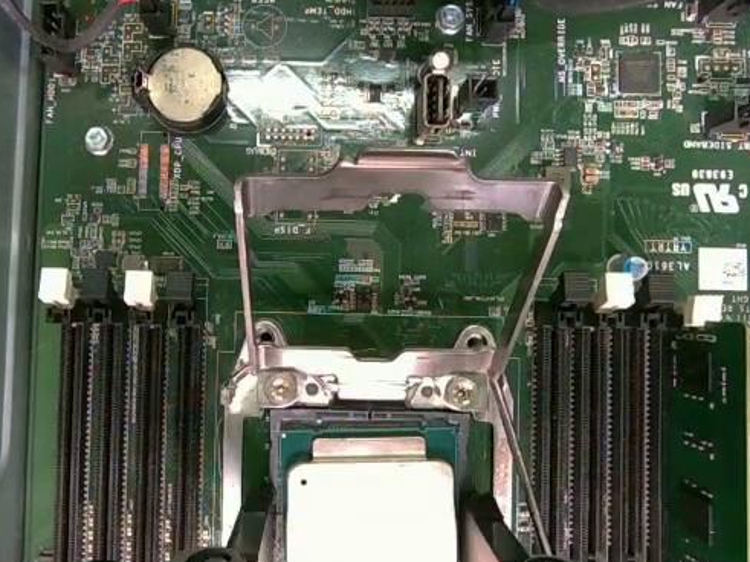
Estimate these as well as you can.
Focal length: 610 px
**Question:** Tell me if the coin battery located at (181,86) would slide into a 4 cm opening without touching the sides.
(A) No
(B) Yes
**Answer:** B

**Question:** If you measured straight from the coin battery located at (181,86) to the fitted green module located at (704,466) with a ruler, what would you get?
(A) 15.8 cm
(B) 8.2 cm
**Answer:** A

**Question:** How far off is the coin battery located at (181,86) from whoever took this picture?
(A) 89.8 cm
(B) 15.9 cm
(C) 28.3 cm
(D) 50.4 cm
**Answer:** B

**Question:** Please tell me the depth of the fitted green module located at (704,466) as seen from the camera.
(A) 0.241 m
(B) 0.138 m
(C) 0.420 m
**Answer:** B

